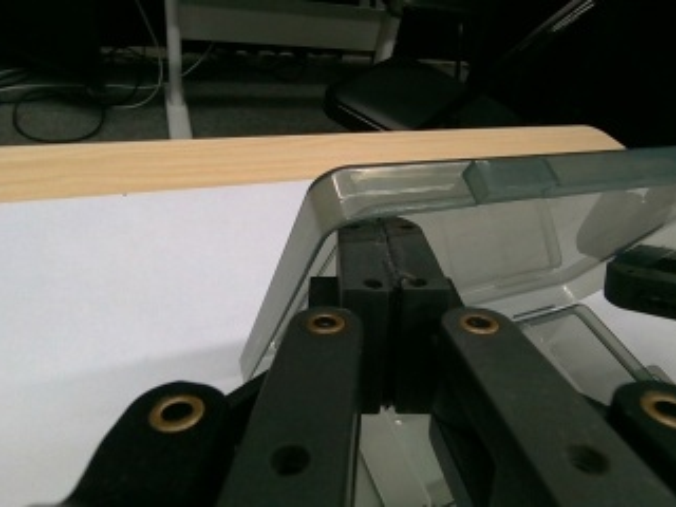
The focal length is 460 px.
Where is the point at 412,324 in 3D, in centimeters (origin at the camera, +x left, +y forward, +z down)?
(-1.3, 7.7, 1.2)

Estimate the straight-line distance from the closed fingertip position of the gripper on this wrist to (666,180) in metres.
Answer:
0.09

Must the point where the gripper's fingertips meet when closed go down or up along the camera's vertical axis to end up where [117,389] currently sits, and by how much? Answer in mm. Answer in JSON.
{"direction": "down", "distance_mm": 59}

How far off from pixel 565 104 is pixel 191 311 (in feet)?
3.92

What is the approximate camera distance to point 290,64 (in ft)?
6.69

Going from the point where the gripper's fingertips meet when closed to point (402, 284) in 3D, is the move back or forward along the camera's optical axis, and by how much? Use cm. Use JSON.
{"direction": "back", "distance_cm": 3.6}

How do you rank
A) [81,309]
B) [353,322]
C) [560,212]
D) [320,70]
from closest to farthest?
[353,322] → [560,212] → [81,309] → [320,70]

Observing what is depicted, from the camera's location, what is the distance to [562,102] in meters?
1.17

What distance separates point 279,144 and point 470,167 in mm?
355

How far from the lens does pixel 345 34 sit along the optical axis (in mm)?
1604

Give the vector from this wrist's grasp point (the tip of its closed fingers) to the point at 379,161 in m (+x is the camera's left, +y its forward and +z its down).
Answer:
(-0.029, 0.336, -0.097)

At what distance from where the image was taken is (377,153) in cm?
45.9

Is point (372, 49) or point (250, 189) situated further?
point (372, 49)

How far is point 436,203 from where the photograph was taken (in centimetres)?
9.7

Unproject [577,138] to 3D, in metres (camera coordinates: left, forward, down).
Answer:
(-0.308, 0.581, -0.148)

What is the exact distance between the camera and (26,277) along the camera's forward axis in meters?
0.25

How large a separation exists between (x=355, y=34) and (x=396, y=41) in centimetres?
15.5

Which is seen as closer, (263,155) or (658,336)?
(658,336)

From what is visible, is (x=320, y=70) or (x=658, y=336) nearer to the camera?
(x=658, y=336)

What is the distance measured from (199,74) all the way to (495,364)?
1.97 meters

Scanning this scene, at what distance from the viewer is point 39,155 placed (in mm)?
358

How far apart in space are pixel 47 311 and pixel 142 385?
69 millimetres

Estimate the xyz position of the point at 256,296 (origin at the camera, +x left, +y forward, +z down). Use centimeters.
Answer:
(4.8, 27.4, 2.6)

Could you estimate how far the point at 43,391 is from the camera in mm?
210

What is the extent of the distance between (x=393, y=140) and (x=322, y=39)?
4.200 feet

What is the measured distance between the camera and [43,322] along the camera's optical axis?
235 mm

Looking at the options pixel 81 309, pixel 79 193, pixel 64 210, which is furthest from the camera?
pixel 79 193
